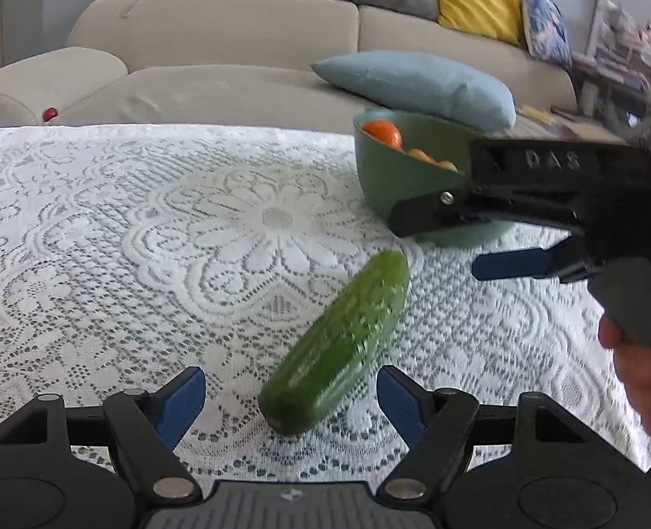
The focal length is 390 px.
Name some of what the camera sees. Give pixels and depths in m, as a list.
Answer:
- pale blue cushion (421, 85): 0.757 m

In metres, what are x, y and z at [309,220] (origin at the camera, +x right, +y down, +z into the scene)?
(-0.014, -0.040, 0.354)

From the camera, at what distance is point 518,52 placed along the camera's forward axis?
1262 mm

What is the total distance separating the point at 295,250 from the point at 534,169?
8.48 inches

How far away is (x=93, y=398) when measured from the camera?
17.1 centimetres

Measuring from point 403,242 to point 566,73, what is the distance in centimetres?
159.9

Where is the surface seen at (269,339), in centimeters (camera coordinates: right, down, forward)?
(-3.3, 4.4, 23.0)

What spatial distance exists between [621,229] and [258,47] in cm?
124.5

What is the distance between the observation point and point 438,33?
120.3 centimetres

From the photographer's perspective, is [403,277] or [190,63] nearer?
[403,277]

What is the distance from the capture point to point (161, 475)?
2.38 inches

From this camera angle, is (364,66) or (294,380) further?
(364,66)

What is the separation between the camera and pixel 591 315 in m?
0.308

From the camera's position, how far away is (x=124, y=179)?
373mm

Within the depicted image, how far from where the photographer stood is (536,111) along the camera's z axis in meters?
1.144

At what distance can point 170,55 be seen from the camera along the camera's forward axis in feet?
3.531

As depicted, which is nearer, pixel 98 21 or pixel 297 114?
pixel 297 114

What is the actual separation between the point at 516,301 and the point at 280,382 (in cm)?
22.8
